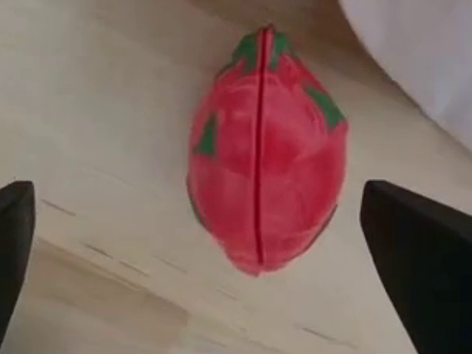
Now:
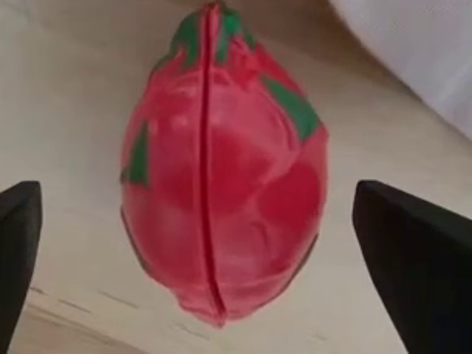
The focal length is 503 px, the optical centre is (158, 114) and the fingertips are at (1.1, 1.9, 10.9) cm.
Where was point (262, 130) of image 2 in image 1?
[300, 122]
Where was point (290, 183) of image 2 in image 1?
[319, 162]
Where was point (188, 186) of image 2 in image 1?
[246, 158]
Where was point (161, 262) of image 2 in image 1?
[217, 218]
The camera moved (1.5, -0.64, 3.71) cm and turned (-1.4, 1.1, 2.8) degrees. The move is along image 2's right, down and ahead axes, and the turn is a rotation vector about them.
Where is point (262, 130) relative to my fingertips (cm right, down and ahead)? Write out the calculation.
Same point in image 1: (300, 122)
Lens distortion: small
With the camera's turn undone = (300, 122) rotated by (1.4, -1.1, -2.8) degrees = (290, 103)
Disparity in x = 290 - 262 = 28 px
Pixels from centre = 290 - 158 = 132 px
Depth = (focal length * move right - pixels from centre * move ahead) / disparity = (503 * 1.5 - 132 * 3.71) / 28 = (754.5 - 489.72) / 28 = 264.78 / 28 = 9.5 cm
Right of the camera = (x - centre x) * depth / focal length = (262 - 158) * 9.5 / 503 = 2.0 cm
Down from the camera = (y - centre y) * depth / focal length = (130 - 114) * 9.5 / 503 = 0.3 cm
From the fingertips = (right, down, depth) - fingertips = (2.0, 0.3, 9.5) - (1.1, 1.9, 10.9) = (0.9, -1.6, -1.4) cm
Is that point where the fingertips would close? no
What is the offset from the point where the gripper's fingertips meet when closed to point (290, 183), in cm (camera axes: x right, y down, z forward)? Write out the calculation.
Same point in image 1: (319, 162)
Lens distortion: small
With the camera's turn undone = (319, 162) rotated by (1.4, -1.1, -2.8) degrees = (310, 142)
Disparity in y = 142 - 183 = -41 px
Pixels from centre = 142 - 114 = 28 px
Depth = (focal length * move down - pixels from centre * move ahead) / disparity = (503 * (-0.64) - 28 * 3.71) / (-41) = (-321.92 - 103.88) / (-41) = -425.8 / (-41) = 10.4 cm
Right of the camera = (x - centre x) * depth / focal length = (290 - 158) * 10.4 / 503 = 2.7 cm
Down from the camera = (y - centre y) * depth / focal length = (183 - 114) * 10.4 / 503 = 1.4 cm
From the fingertips = (right, down, depth) - fingertips = (2.7, 1.4, 10.4) - (1.1, 1.9, 10.9) = (1.6, -0.5, -0.5) cm
Is that point where the fingertips would close? yes
